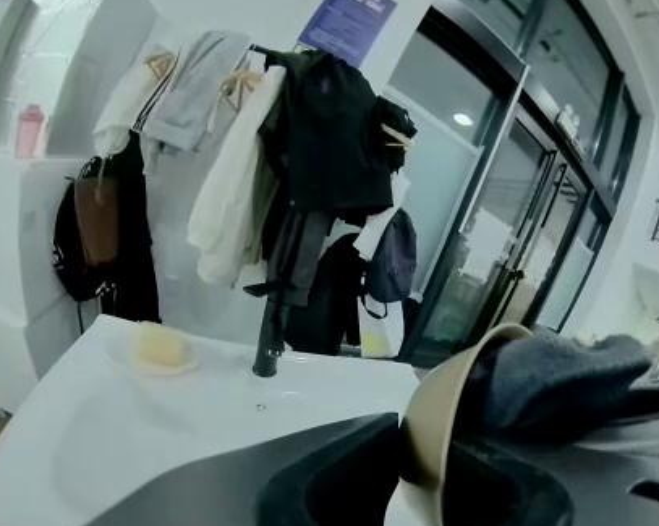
less depth (point <212, 214> vs point <426, 449>) = point <426, 449>
nearer of point <627, 275> and point <350, 169> = point <350, 169>
greater camera distance (point <238, 432>, point <518, 201>) = point <518, 201>
spatial distance point <350, 169> to point <238, 432> = 27.2 in
measured distance point <426, 449> to point <212, 214> = 29.5 in
point <570, 216> depth estimate = 73.1 in
